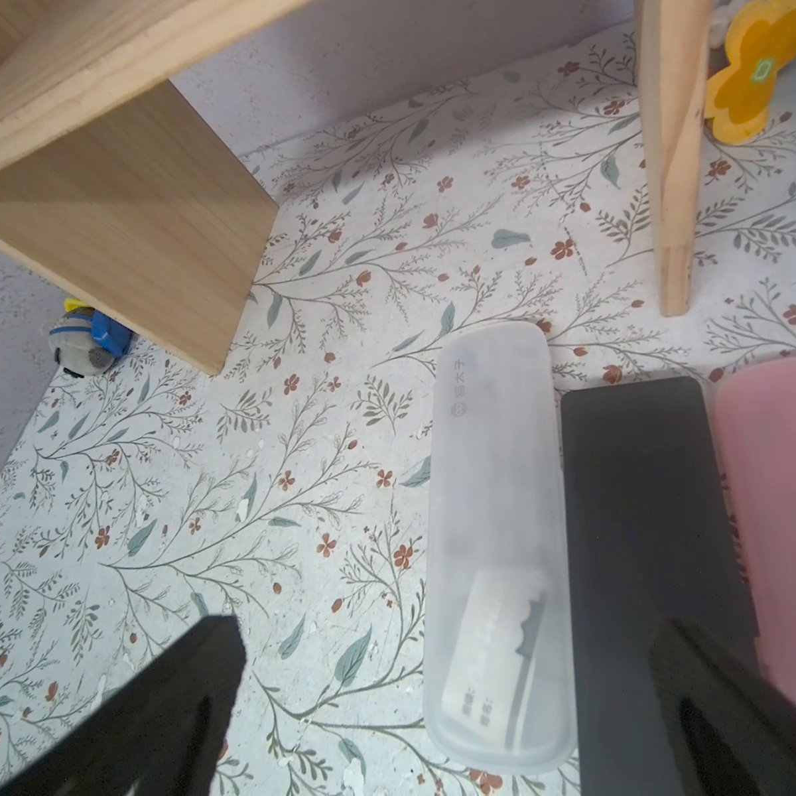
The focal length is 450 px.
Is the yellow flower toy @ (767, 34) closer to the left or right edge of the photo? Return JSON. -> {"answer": "right"}
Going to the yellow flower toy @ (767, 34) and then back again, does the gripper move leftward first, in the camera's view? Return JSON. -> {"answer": "no"}
